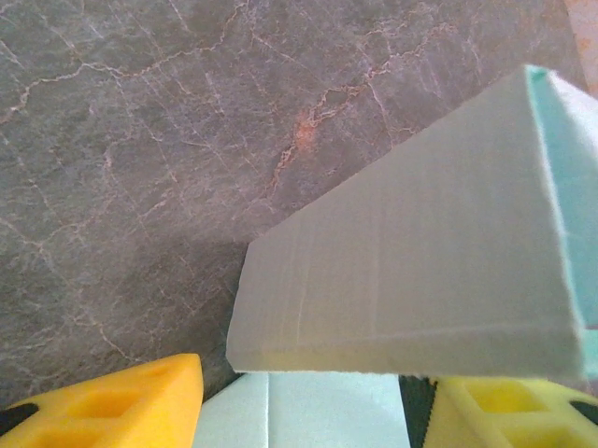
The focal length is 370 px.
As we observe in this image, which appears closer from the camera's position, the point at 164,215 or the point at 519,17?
the point at 164,215

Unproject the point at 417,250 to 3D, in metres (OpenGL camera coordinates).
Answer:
(0.020, -0.004, -0.061)

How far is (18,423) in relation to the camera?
61 mm

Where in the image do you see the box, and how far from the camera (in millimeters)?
(402,271), 62 millimeters

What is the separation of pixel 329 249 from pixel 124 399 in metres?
0.052

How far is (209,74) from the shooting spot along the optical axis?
135mm

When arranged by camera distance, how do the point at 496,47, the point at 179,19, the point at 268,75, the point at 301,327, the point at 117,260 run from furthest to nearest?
the point at 496,47
the point at 268,75
the point at 179,19
the point at 117,260
the point at 301,327

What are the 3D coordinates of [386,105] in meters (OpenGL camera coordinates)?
(0.051, 0.066, -0.202)

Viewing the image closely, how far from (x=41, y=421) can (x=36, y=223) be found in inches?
2.14

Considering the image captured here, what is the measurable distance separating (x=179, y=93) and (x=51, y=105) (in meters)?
0.039

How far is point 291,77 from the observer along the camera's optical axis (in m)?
0.160

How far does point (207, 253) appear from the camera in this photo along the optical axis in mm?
124

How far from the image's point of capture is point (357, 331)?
0.066 meters

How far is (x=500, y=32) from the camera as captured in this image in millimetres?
331

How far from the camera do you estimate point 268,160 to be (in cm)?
14.6

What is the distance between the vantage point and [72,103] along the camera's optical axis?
105 millimetres

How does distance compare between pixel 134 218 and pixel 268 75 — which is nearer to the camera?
pixel 134 218

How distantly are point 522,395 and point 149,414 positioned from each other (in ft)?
0.221
